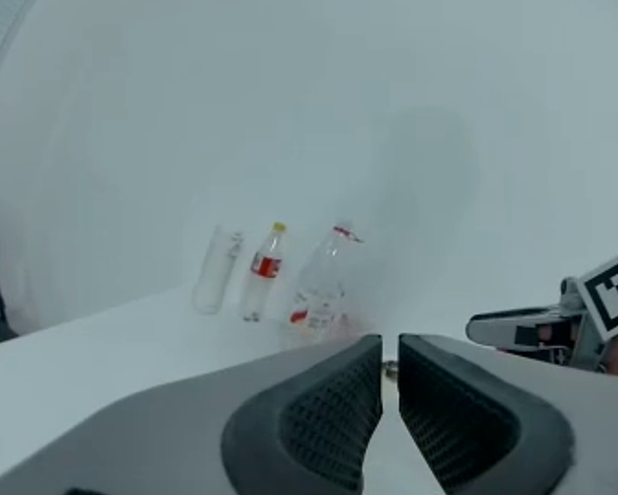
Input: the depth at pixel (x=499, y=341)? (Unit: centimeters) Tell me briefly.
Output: Maybe 25.2 centimetres.
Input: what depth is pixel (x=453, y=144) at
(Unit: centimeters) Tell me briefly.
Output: 60.3 centimetres, roughly.
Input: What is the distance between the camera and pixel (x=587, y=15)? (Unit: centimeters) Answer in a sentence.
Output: That's 44.4 centimetres.
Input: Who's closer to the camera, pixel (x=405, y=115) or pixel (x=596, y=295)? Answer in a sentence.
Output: It's pixel (x=596, y=295).
